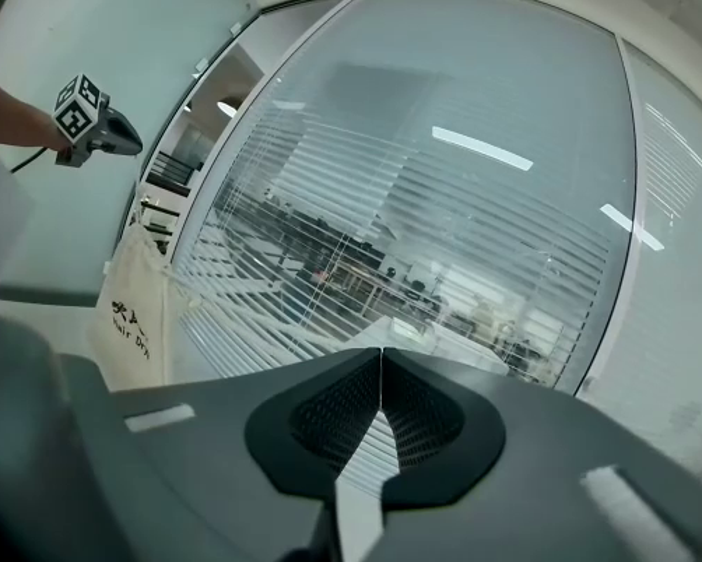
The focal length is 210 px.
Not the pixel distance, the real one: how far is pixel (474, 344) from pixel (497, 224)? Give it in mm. 221 mm
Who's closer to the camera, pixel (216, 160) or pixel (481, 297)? Pixel (481, 297)
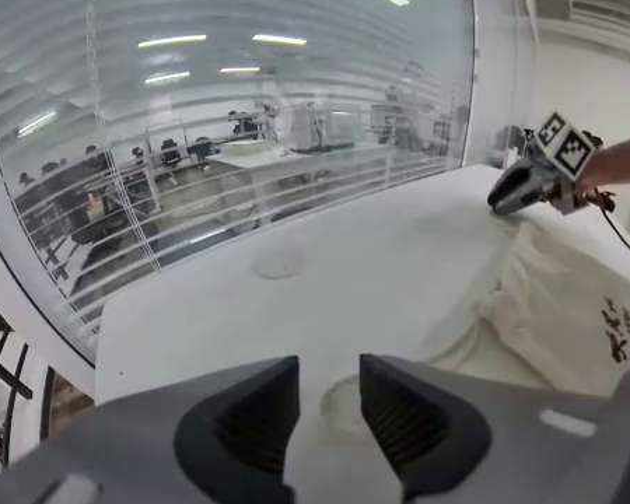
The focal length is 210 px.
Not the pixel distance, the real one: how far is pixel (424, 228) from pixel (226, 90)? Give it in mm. 314 mm
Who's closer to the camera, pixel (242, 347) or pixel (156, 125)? Pixel (242, 347)
